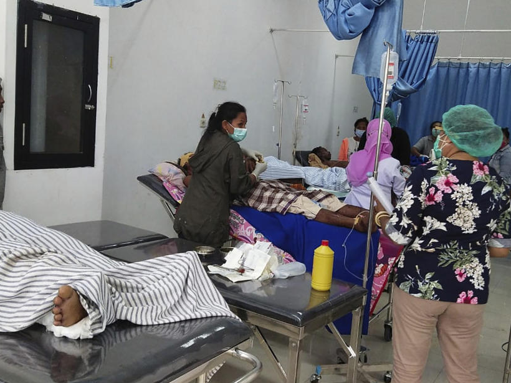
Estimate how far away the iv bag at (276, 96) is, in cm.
599.6
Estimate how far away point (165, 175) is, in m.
3.447
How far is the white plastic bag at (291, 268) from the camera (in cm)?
224.2
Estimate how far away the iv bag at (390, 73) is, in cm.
243.2
